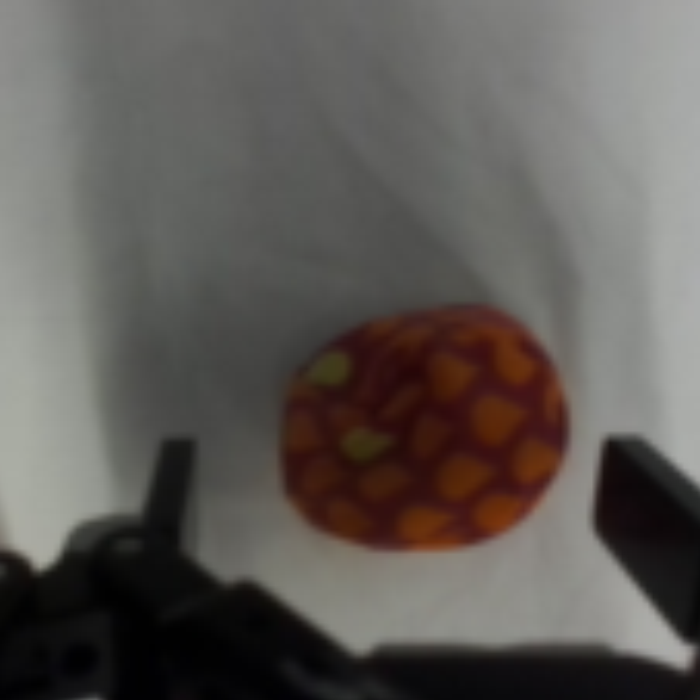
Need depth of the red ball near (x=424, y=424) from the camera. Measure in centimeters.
Approximately 16 cm
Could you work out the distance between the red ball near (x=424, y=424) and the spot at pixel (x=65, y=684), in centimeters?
Approximately 9 cm
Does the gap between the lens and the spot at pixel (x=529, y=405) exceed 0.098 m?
Yes
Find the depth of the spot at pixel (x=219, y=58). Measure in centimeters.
Approximately 19 cm
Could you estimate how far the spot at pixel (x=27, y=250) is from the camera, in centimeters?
Approximately 19 cm
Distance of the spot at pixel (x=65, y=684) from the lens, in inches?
Approximately 4 in
